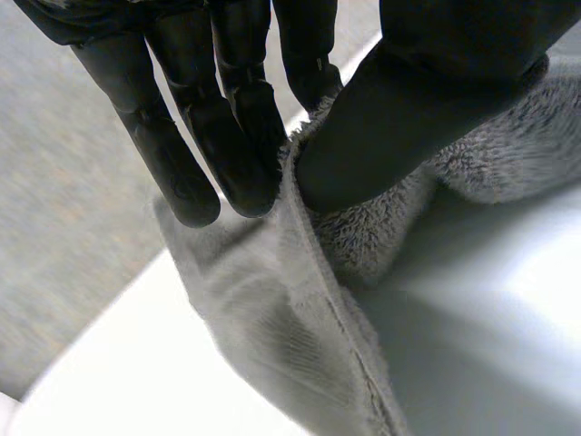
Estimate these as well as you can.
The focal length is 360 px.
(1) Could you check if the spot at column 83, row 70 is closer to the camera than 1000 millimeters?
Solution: yes
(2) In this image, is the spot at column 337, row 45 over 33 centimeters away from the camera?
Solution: yes
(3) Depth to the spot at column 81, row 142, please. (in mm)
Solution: 547 millimeters
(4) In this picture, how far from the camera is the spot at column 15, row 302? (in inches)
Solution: 20.9 inches
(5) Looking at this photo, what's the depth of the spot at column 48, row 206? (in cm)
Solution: 53.7 centimeters
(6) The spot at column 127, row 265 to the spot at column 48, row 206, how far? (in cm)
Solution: 14.7 centimeters
